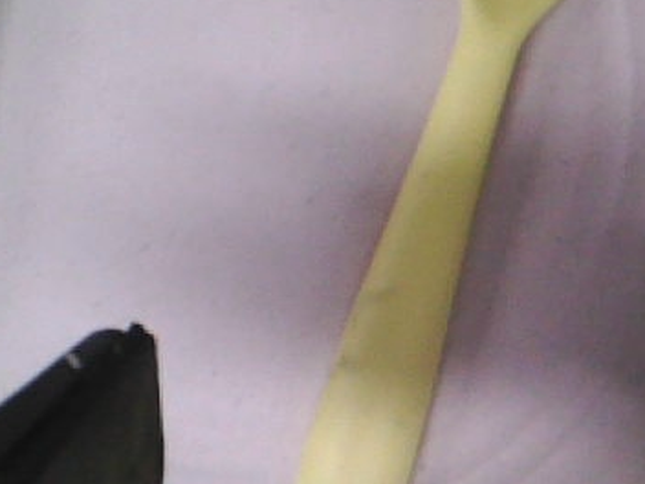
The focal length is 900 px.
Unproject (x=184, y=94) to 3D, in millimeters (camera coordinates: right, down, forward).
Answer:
(-29, -31, 189)

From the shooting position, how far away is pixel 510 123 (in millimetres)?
185

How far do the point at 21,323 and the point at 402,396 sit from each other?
8.1cm

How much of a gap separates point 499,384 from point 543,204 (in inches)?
1.55

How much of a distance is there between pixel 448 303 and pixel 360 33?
58mm

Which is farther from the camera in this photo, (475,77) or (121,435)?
(475,77)

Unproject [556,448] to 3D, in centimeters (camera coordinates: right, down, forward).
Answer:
(4.7, 4.1, 18.2)

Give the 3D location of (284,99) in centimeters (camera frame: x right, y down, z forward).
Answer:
(-0.8, -3.0, 18.8)

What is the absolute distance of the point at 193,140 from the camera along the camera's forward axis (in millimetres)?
191

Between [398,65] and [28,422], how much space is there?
0.114 m

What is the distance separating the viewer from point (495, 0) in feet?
0.574

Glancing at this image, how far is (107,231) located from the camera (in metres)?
0.195

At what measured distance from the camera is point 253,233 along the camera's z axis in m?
0.194

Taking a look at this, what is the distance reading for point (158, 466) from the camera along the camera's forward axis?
4.81 inches

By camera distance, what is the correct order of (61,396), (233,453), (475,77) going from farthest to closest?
(233,453) → (475,77) → (61,396)

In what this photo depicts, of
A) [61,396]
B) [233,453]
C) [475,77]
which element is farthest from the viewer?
[233,453]

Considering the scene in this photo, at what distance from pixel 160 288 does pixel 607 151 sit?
9.9 cm

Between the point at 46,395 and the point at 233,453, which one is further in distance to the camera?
the point at 233,453

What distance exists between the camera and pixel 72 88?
7.49 inches

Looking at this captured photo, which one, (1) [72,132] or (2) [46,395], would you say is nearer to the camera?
(2) [46,395]

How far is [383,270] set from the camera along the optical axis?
18.5 cm

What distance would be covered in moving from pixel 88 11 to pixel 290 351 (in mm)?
82

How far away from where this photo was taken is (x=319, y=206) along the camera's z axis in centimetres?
19.2
